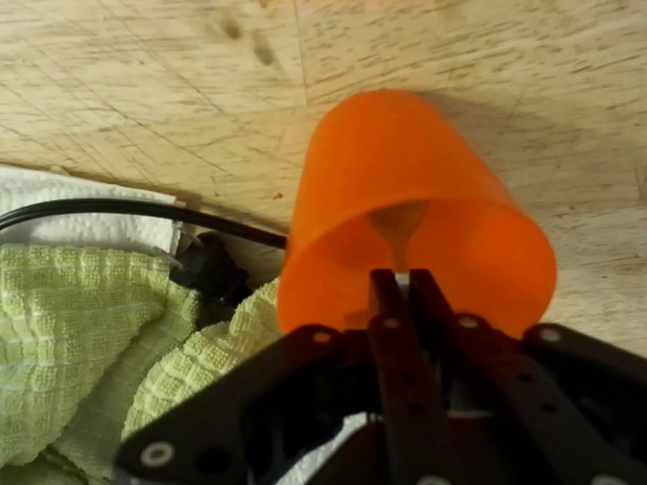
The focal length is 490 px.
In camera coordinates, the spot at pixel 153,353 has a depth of 8.5 in.
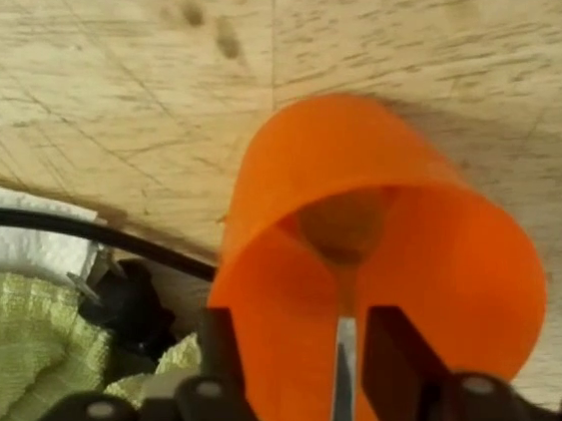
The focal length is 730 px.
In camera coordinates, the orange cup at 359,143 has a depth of 6.9 in.
